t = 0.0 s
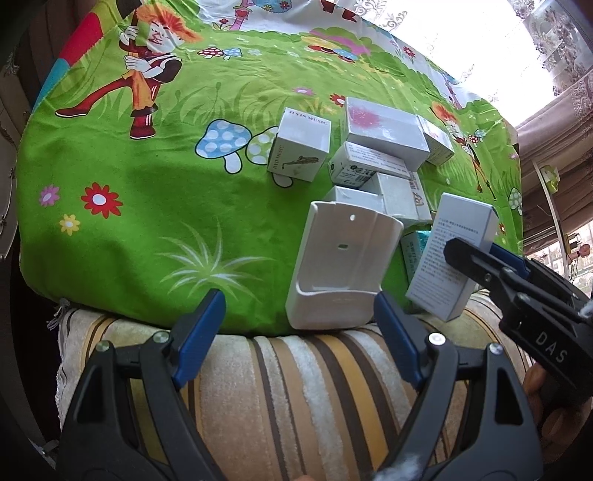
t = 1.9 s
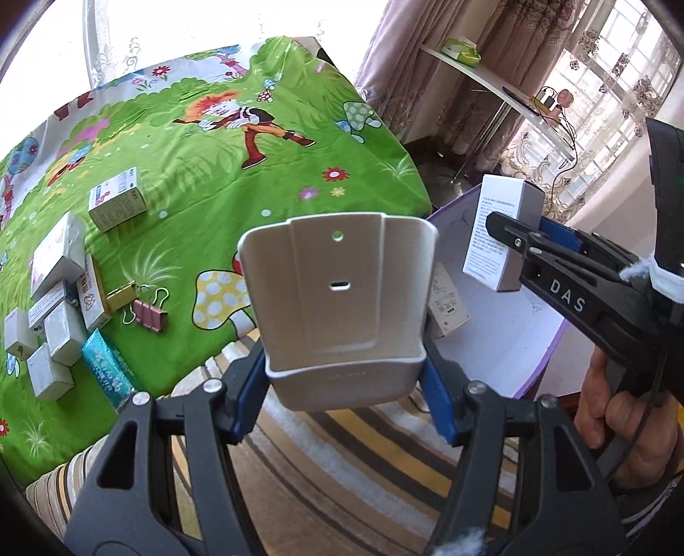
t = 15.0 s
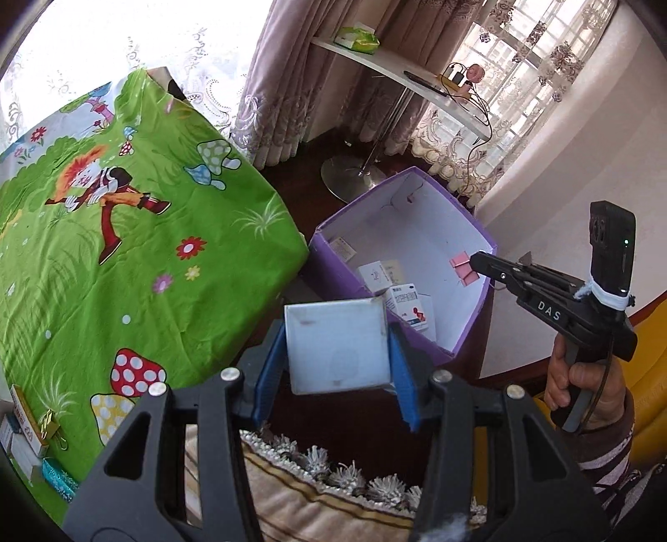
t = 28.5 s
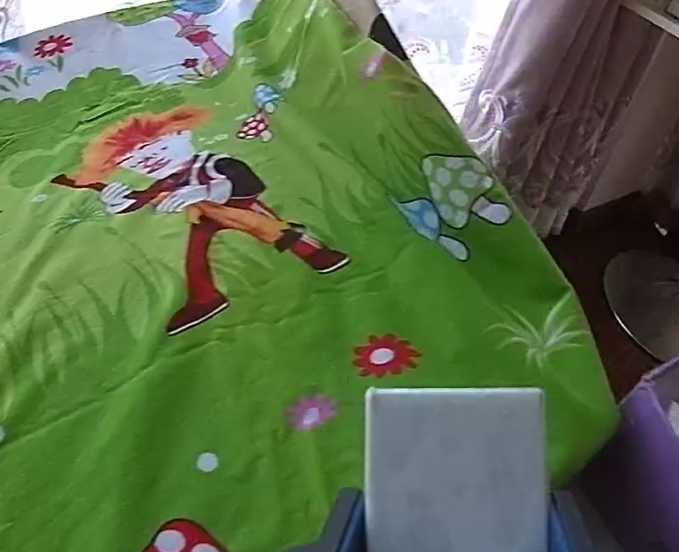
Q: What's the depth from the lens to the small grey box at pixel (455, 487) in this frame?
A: About 4.0 inches.
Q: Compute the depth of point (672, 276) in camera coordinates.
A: About 49.9 inches.
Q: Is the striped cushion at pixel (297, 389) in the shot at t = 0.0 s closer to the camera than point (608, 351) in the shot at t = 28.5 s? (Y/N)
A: Y.
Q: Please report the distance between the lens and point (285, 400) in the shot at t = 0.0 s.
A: About 3.3 inches.
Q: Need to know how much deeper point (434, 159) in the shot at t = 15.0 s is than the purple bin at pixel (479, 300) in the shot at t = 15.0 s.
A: About 44.4 inches.
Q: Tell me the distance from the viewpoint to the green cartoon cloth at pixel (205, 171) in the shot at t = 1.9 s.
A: About 11.0 inches.
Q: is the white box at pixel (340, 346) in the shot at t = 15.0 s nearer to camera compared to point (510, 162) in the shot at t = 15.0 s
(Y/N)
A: Y.
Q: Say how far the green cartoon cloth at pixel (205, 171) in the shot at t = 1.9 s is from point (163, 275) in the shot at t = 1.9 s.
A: About 5.8 inches.
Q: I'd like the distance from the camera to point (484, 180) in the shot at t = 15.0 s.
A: About 53.5 inches.
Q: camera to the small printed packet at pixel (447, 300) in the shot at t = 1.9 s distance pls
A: About 13.5 inches.
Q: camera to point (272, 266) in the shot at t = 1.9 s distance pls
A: About 3.3 inches.
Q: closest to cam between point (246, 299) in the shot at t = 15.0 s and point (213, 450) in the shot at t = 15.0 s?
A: Point (213, 450) in the shot at t = 15.0 s.
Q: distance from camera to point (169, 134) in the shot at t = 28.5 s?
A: About 17.0 inches.
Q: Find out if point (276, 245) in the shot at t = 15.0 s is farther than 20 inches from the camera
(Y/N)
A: N.
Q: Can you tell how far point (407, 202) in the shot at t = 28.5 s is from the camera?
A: About 13.7 inches.
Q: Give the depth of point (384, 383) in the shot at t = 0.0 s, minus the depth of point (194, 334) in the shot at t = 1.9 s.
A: -3.7 inches.
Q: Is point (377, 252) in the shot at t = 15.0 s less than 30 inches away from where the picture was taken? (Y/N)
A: Y.
